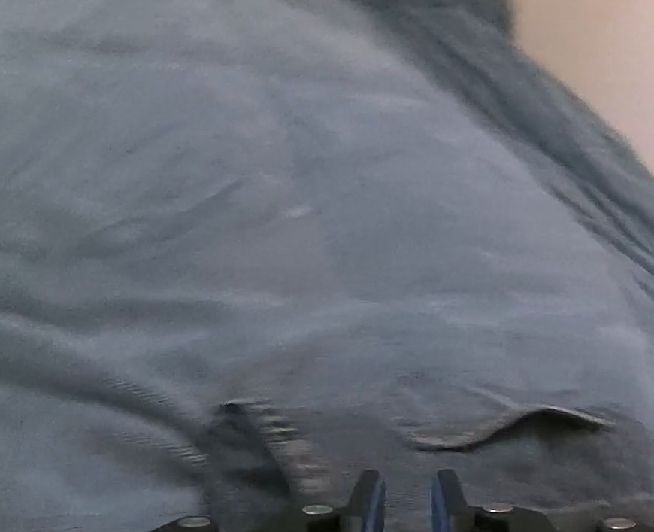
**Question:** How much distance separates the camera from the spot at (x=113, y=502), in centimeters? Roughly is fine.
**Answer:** 19 centimetres

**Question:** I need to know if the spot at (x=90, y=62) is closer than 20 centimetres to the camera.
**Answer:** no

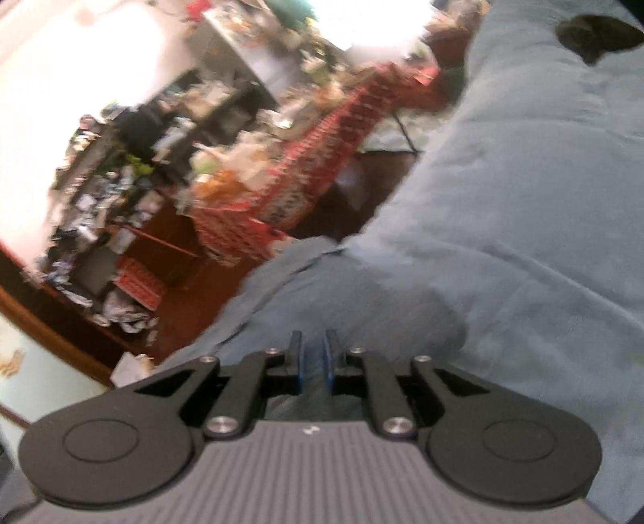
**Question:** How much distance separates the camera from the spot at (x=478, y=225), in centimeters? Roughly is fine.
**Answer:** 26 centimetres

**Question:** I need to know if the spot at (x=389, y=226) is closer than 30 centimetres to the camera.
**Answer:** no

